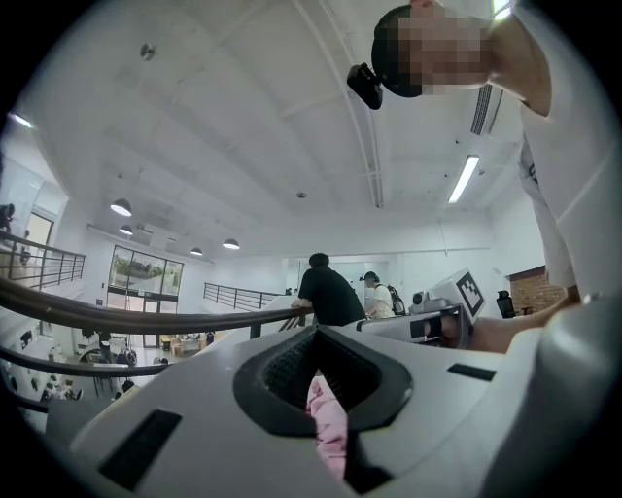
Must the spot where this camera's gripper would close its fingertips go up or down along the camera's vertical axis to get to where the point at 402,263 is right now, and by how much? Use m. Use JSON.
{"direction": "down", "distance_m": 0.235}

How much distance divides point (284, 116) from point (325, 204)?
2.437 metres

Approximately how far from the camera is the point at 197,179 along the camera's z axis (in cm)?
289.7

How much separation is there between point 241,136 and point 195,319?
9.655ft

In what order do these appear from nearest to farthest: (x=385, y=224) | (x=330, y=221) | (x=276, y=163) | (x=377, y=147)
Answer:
(x=377, y=147) → (x=276, y=163) → (x=385, y=224) → (x=330, y=221)

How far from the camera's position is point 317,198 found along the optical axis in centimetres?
375.4

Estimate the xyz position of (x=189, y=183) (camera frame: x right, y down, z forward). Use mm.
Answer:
(-3201, -1737, 2932)

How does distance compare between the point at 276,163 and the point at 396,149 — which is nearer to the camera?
the point at 396,149

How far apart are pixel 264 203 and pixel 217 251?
12.033 feet

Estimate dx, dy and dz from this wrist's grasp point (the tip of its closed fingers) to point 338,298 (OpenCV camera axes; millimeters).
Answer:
(170, 277, 869)

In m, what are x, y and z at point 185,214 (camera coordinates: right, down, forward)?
(-4.407, -1.242, 4.049)

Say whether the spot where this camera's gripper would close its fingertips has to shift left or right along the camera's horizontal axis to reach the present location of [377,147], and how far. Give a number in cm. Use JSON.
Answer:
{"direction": "right", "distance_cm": 99.4}

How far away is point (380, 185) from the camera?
2.736 metres

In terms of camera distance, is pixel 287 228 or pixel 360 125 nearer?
pixel 360 125

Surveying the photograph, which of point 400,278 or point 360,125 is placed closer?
point 360,125

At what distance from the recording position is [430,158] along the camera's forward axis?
1.914m

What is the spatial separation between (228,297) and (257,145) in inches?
204.98

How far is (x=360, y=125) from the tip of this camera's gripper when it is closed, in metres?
2.504

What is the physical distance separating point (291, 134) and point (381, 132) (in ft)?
4.756

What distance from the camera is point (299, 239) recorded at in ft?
13.951

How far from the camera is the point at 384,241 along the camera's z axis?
3.276 metres

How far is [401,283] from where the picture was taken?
115.79 inches

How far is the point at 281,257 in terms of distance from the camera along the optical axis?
447.0cm

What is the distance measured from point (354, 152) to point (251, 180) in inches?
92.71

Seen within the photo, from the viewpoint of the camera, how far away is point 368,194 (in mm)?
3316

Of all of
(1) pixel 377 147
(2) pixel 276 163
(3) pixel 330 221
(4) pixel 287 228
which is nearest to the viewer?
(1) pixel 377 147

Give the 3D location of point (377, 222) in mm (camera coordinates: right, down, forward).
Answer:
(1608, -701, 3443)
